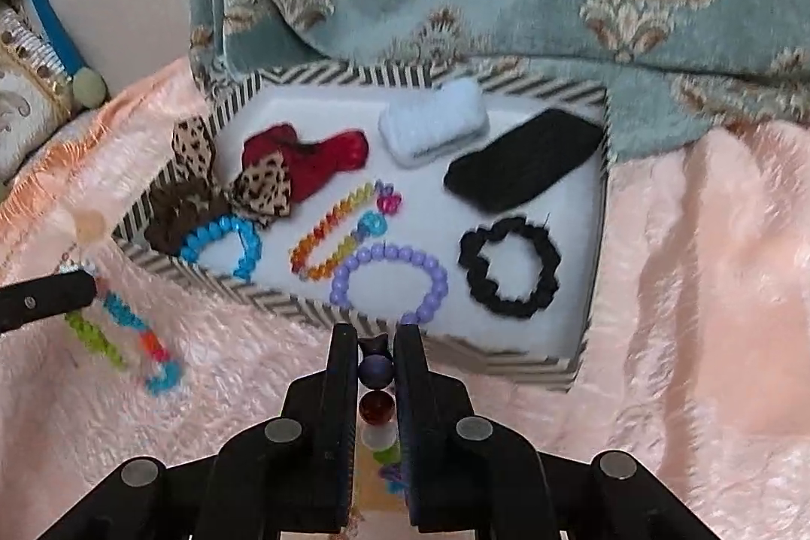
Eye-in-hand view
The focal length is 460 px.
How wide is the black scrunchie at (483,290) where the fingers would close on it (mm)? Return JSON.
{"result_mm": 54}
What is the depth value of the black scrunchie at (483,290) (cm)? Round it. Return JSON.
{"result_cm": 25}
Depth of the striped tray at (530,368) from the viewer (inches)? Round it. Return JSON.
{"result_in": 8}
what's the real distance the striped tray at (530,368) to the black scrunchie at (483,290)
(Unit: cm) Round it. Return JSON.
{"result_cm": 6}
